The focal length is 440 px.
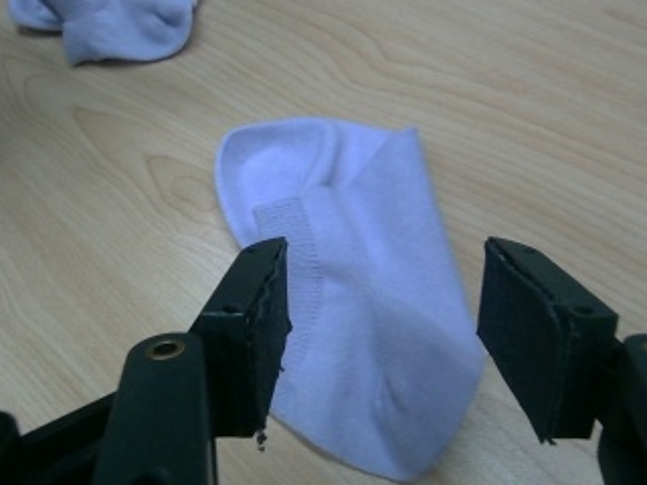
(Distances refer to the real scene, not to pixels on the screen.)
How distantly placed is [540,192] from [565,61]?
0.088 meters

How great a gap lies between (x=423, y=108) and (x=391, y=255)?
3.48 inches

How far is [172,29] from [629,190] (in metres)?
0.237

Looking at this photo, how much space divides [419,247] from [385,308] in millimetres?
24

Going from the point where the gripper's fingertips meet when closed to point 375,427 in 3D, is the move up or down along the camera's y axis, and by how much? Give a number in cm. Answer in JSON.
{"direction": "down", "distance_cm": 4.8}

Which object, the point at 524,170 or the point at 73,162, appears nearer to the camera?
the point at 524,170

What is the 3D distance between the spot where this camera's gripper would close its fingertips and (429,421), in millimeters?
51

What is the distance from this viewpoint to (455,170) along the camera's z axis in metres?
0.182

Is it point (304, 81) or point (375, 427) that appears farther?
point (304, 81)

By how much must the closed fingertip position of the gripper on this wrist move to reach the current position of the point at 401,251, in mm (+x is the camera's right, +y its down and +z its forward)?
(12, -3, 37)

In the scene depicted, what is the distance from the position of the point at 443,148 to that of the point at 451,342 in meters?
0.092

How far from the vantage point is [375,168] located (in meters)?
0.167

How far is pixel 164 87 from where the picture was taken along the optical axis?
224 mm

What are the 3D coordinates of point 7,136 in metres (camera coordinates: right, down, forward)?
(-0.149, -0.050, 0.215)

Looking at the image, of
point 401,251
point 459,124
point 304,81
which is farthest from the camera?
point 304,81

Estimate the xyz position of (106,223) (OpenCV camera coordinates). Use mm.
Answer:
(-88, -8, 182)

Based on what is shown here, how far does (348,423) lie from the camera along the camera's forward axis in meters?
0.130

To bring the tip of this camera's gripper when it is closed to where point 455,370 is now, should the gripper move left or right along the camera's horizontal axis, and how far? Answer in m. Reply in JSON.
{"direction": "right", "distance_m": 0.025}

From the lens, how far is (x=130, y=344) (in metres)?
0.154

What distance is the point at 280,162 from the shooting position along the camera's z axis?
0.603 feet

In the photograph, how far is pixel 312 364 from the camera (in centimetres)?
13.5

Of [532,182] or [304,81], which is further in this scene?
[304,81]

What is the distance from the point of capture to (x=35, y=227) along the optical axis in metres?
0.184

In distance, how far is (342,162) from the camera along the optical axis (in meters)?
0.183

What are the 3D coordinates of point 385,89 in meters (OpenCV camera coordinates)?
(0.030, -0.074, 0.211)

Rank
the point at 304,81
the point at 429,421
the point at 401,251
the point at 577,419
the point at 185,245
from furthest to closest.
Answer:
the point at 304,81 → the point at 185,245 → the point at 401,251 → the point at 429,421 → the point at 577,419

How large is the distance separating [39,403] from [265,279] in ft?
0.363
